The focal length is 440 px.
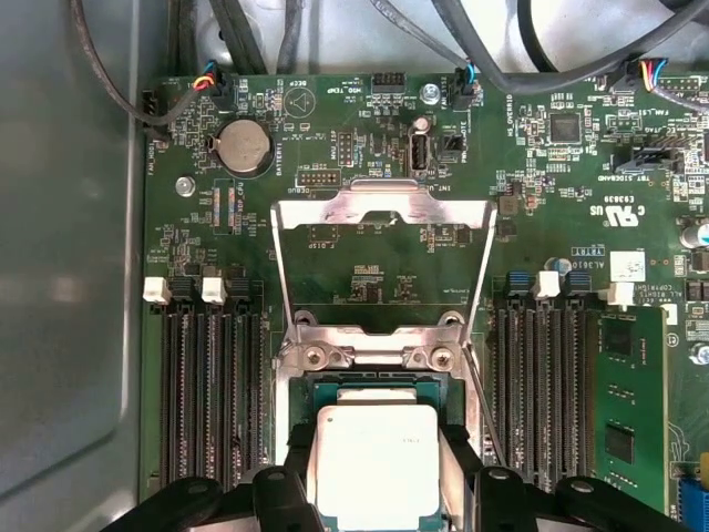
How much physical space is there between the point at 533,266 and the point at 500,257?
0.042 ft

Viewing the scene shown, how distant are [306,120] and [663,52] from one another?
5.89 inches

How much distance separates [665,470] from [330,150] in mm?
151

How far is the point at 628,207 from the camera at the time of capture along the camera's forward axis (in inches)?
6.49

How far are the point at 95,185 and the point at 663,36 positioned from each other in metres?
0.20

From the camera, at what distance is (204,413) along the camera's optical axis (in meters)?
0.16

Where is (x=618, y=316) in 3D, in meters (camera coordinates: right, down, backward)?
(0.089, 0.015, -0.145)

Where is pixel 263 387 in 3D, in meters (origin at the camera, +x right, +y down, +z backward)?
(-0.033, 0.044, -0.165)

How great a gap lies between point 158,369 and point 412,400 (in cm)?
9.6

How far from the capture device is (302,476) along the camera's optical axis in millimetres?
116

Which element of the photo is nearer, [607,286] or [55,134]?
[55,134]

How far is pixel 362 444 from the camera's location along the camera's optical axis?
0.15m

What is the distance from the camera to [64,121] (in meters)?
0.13

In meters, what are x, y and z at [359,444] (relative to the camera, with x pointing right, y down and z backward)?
(0.003, 0.061, -0.154)

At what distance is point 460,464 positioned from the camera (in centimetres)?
12.2

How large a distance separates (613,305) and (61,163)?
180mm

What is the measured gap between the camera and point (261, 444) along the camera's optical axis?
164 millimetres

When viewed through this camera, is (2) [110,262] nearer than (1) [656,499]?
No

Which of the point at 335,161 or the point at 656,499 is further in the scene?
the point at 335,161

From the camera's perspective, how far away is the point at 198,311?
0.16 m

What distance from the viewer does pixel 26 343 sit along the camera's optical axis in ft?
0.38
